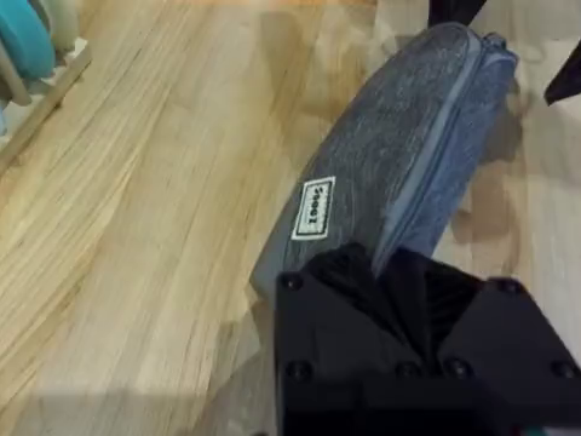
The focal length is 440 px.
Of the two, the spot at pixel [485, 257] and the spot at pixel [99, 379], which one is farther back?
The spot at pixel [485, 257]
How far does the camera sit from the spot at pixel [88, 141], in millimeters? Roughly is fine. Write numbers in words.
Two hundred seventy-three millimetres
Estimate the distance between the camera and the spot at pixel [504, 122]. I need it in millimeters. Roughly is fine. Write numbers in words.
Three hundred seventy-one millimetres
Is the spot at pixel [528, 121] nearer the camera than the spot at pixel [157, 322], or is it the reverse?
The spot at pixel [157, 322]
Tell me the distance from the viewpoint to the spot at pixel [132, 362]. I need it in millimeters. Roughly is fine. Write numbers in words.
Two hundred twenty-one millimetres
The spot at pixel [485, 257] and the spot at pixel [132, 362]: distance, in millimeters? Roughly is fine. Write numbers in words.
Two hundred thirty-two millimetres
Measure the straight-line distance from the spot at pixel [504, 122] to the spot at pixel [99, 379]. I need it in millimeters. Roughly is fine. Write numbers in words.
Three hundred forty-nine millimetres
